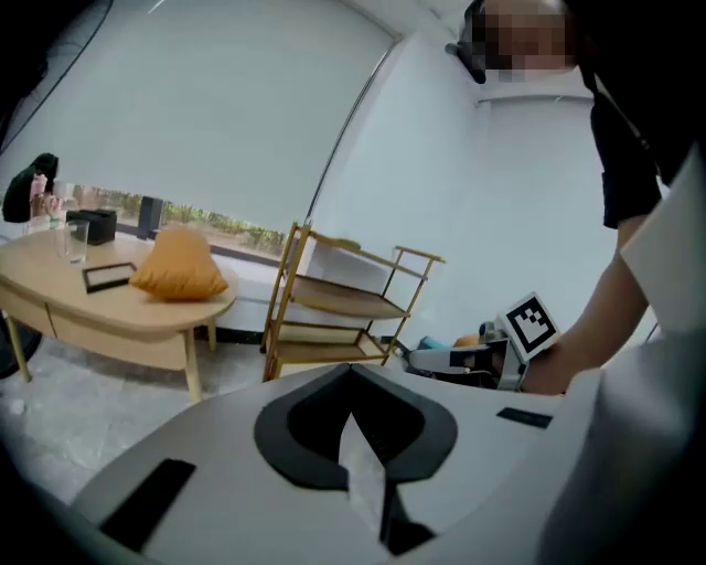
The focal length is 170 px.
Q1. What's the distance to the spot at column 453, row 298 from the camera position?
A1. About 115.2 cm

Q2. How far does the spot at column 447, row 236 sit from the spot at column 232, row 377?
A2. About 168.9 cm

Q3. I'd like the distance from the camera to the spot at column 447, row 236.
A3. About 125.7 cm

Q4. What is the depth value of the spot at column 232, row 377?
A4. About 57.0 cm

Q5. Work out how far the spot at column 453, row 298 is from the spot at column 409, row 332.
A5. About 47.3 cm

